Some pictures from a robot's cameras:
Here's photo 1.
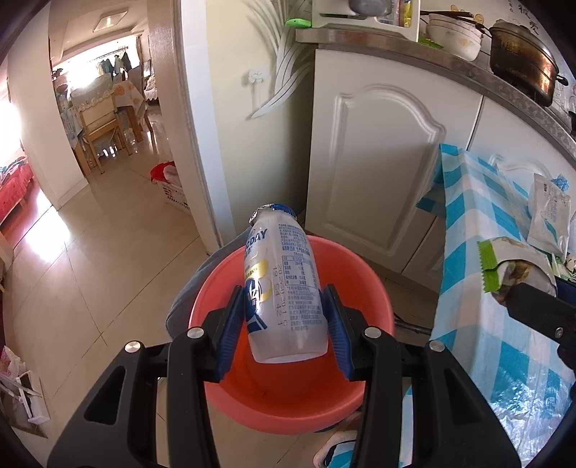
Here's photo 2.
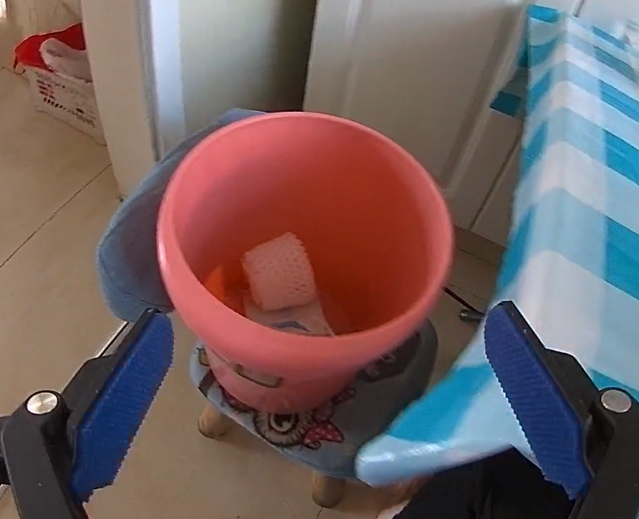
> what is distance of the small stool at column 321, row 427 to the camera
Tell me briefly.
It's roughly 0.450m from the lens.
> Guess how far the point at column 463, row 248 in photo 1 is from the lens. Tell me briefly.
Estimated at 0.184m.
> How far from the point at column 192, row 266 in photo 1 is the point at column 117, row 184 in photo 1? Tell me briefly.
About 1.190m apart.
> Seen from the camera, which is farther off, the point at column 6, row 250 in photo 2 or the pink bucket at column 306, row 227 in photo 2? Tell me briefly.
It's the point at column 6, row 250 in photo 2.
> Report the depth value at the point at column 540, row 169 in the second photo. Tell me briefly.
Somewhere near 0.270m.
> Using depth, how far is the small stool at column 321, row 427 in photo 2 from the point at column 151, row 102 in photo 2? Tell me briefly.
That's roughly 0.454m.
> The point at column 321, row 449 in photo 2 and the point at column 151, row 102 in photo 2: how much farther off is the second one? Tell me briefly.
Approximately 0.091m.
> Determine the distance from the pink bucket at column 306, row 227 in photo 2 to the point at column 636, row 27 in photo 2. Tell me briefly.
The distance is about 0.538m.
